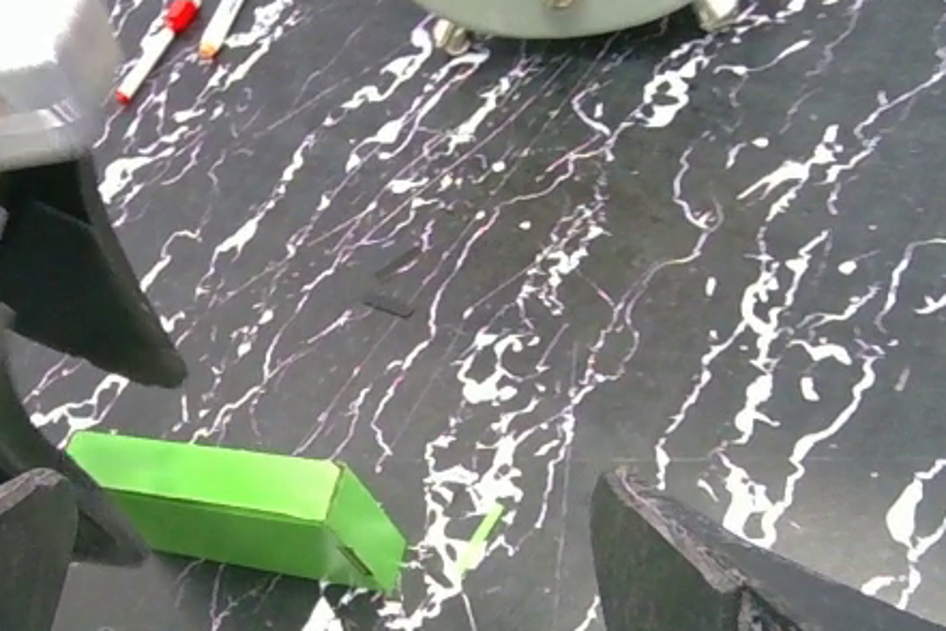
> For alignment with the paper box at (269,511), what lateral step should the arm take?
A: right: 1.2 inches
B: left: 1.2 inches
B
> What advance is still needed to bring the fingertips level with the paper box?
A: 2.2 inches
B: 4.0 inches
B
